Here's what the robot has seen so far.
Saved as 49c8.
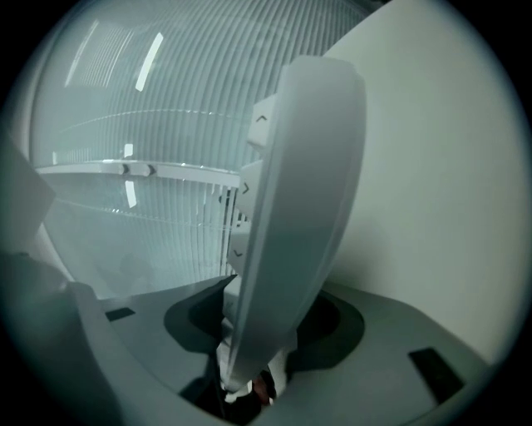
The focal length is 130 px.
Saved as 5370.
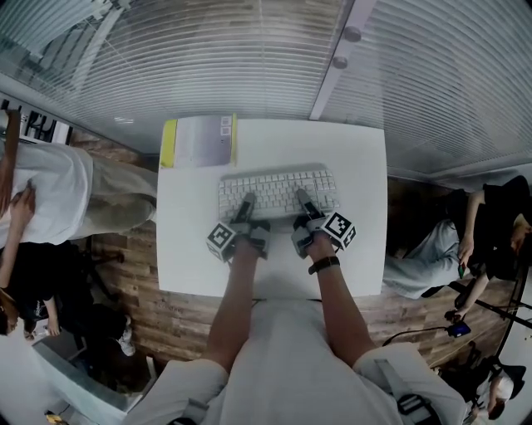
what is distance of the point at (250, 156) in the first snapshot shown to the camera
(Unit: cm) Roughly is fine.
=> 32 centimetres.
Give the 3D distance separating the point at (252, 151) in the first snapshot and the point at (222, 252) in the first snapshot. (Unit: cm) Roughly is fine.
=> 34 centimetres.
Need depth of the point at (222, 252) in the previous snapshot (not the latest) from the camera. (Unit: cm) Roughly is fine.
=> 42 centimetres.
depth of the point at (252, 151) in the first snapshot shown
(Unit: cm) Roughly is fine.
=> 32 centimetres.
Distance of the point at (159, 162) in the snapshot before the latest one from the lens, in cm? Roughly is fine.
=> 27 centimetres.
